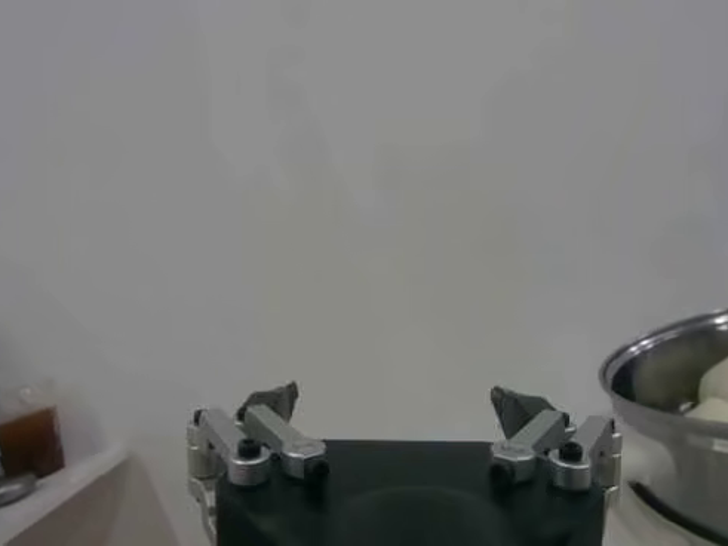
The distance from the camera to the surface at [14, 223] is 0.694 m.
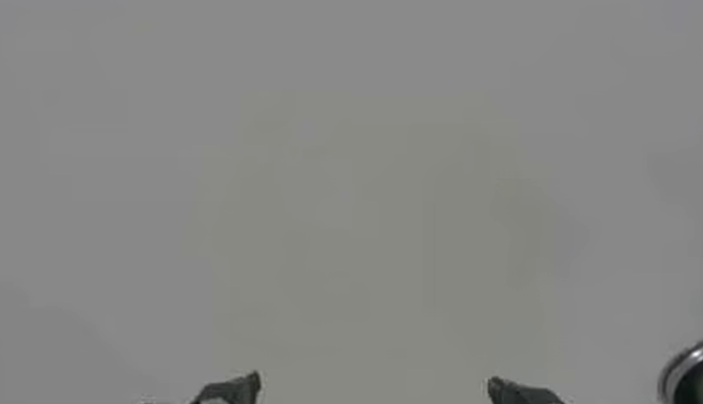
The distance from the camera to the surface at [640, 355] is 0.615 m.
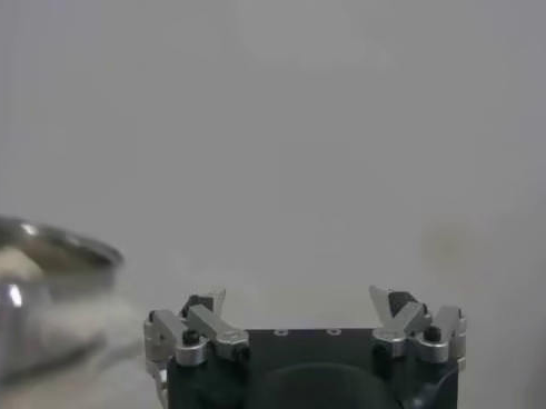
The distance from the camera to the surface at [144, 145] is 0.669 m.
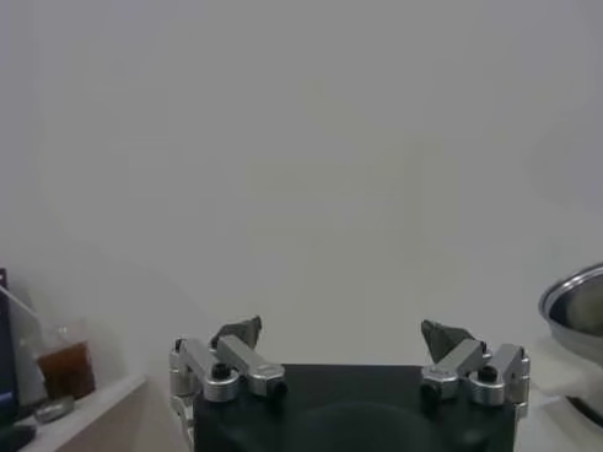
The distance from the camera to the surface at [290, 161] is 0.659 m.
